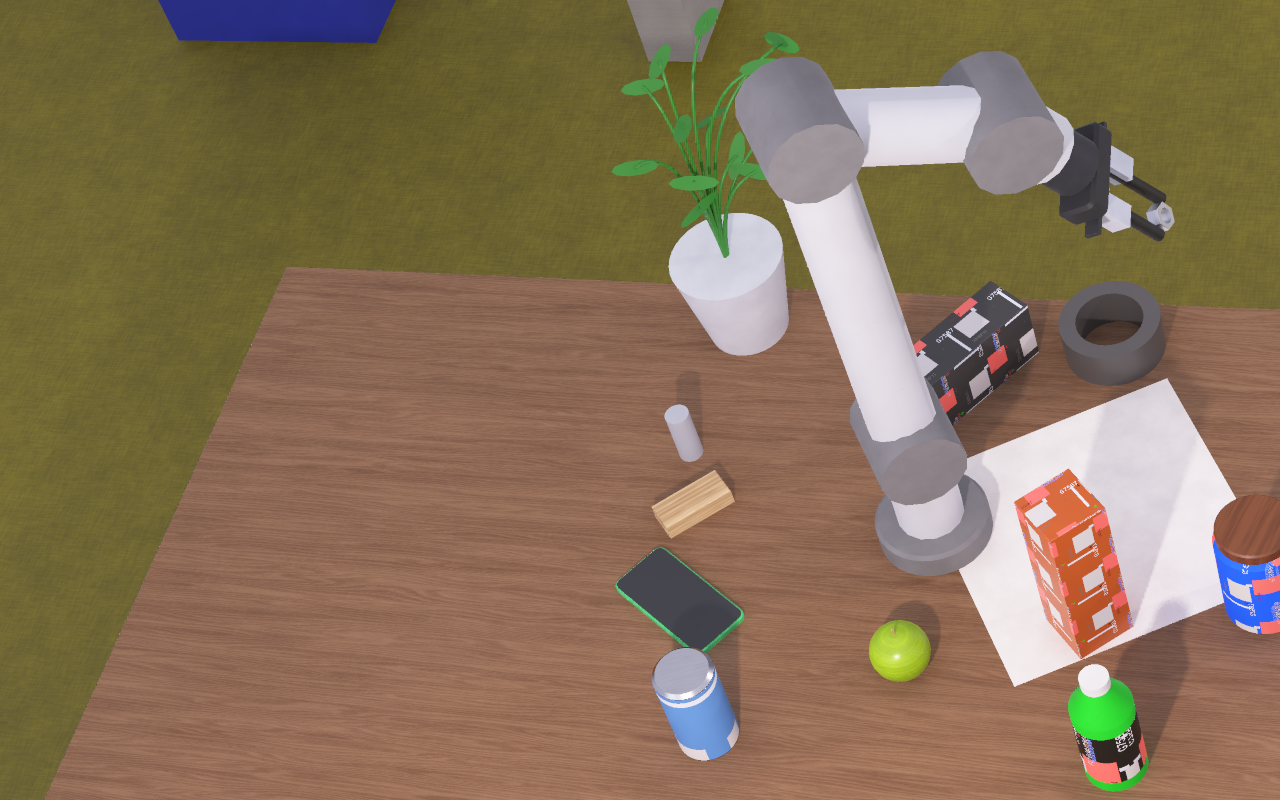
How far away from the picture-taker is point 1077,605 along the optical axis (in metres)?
3.143

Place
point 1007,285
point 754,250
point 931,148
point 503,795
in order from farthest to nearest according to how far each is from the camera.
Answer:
point 1007,285, point 754,250, point 503,795, point 931,148

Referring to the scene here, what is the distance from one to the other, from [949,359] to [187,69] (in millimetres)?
2250

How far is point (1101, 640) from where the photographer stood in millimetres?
3201

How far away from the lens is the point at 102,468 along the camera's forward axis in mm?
4722

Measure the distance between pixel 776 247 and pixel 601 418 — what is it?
289 millimetres

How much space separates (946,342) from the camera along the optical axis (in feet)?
11.230

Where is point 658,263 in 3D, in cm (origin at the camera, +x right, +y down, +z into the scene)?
(2.8, -20.8, 469.4)

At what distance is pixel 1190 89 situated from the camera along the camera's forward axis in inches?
182.63

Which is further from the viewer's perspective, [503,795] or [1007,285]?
[1007,285]

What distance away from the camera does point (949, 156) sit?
2.930 meters

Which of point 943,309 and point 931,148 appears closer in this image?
point 931,148

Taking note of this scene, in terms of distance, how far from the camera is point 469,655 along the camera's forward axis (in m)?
3.421

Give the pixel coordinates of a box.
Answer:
(976,349)

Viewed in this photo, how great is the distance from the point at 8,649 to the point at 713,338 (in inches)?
56.93

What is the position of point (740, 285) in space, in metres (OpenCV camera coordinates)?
(0.114, -0.130, 3.507)

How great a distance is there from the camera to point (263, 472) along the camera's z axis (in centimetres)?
368.3

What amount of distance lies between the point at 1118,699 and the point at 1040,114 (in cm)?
57.8
